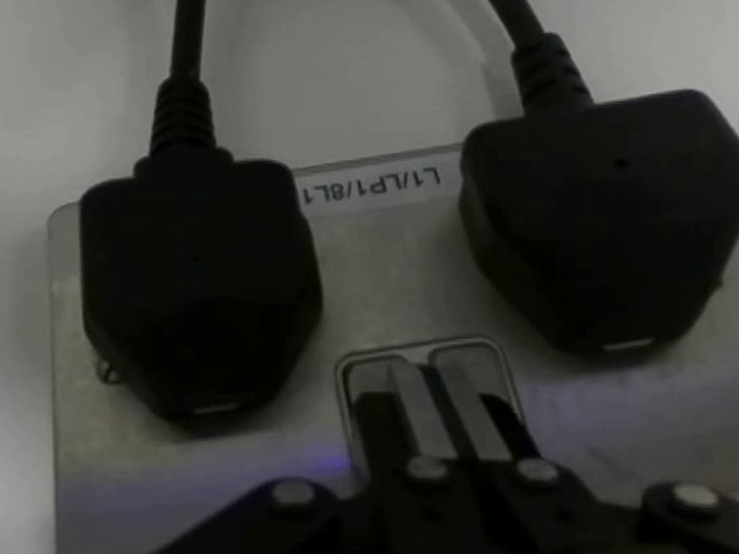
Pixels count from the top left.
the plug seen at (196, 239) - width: 5 centimeters
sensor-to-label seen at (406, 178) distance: 21 centimeters
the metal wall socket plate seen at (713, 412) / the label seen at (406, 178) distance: 8 centimeters
